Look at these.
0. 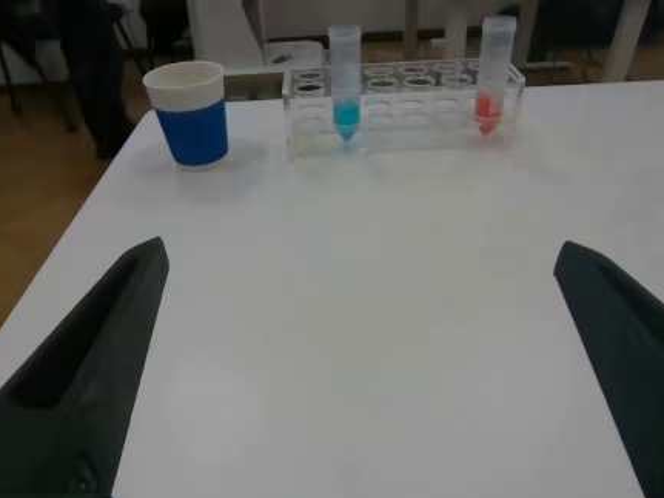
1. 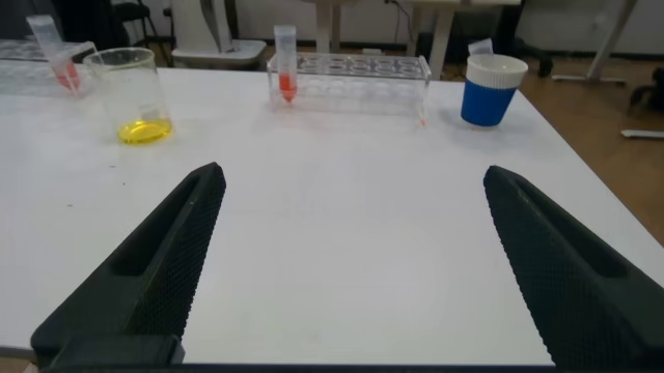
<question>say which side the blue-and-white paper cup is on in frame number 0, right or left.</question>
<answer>left</answer>
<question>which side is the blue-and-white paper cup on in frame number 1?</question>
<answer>right</answer>
